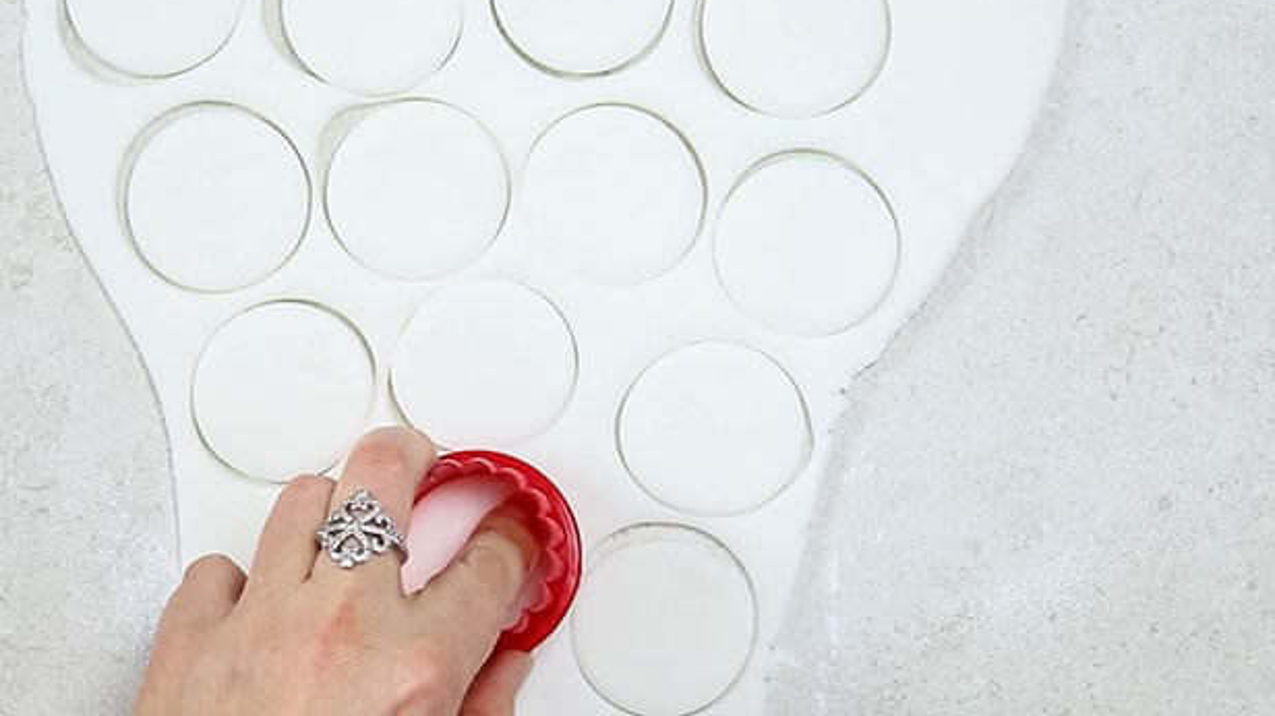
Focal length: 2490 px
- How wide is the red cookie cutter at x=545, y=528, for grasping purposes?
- 0.052 m
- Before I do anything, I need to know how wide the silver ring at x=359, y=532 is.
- 0.022 m
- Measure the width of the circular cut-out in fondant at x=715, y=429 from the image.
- 0.056 m
